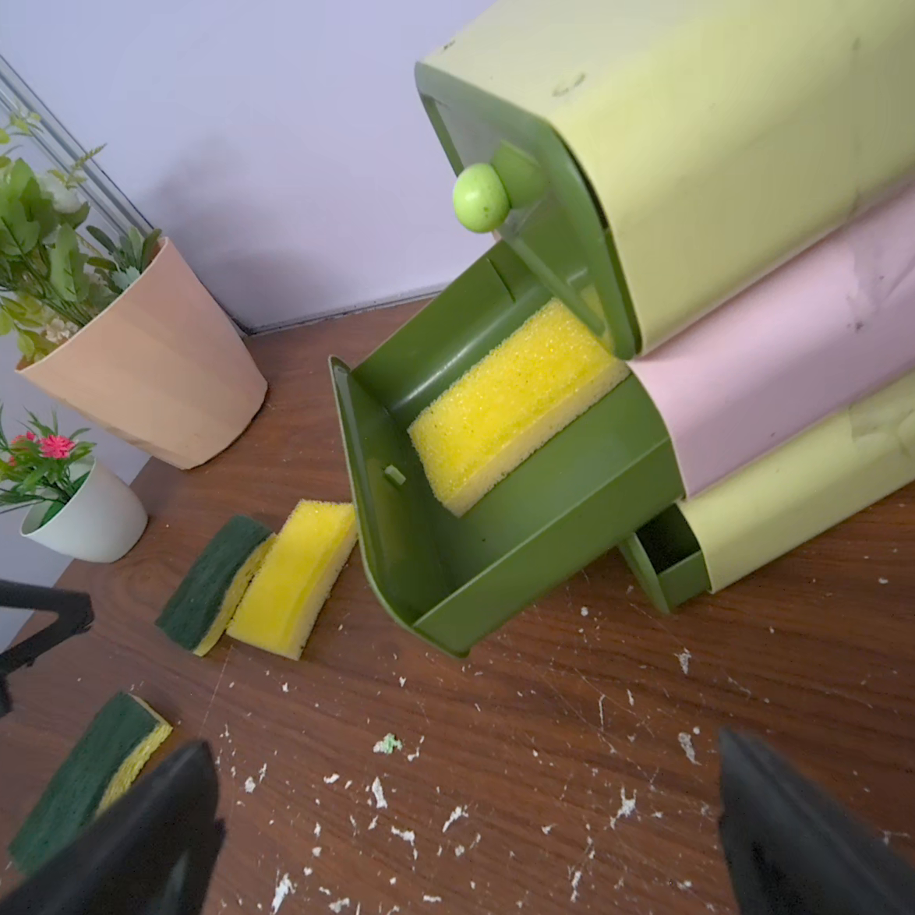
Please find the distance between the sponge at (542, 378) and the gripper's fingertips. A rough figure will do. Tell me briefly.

The Euclidean distance from the gripper fingertips to the sponge at (542, 378) is 22 centimetres.

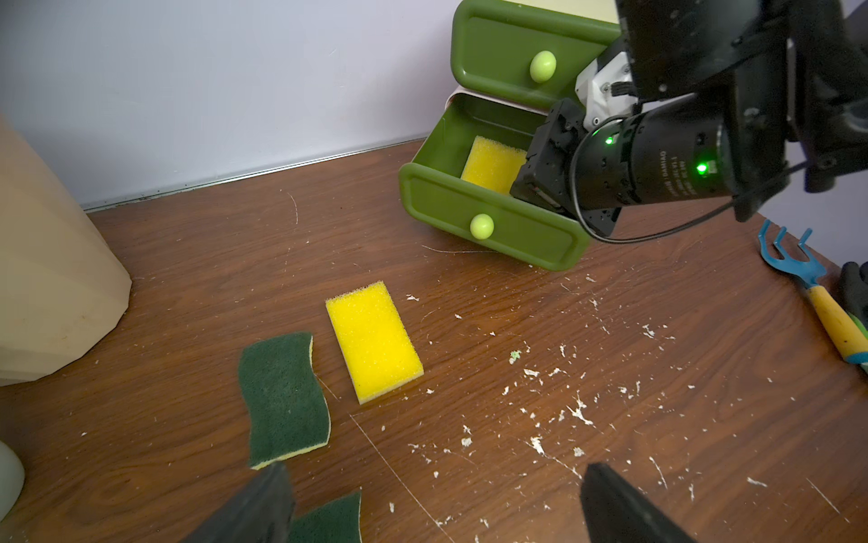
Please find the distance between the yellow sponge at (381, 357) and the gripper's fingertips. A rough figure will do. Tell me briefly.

The Euclidean distance from the gripper fingertips to the yellow sponge at (381, 357) is 22 centimetres.

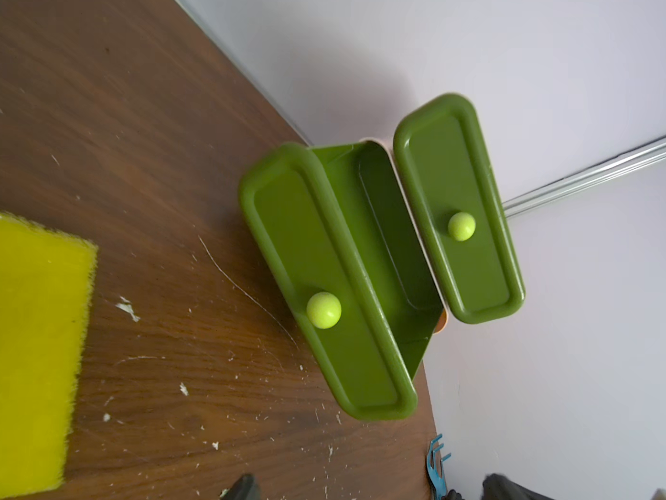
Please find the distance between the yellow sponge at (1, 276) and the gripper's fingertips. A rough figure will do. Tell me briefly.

The Euclidean distance from the gripper fingertips to the yellow sponge at (1, 276) is 18 centimetres.

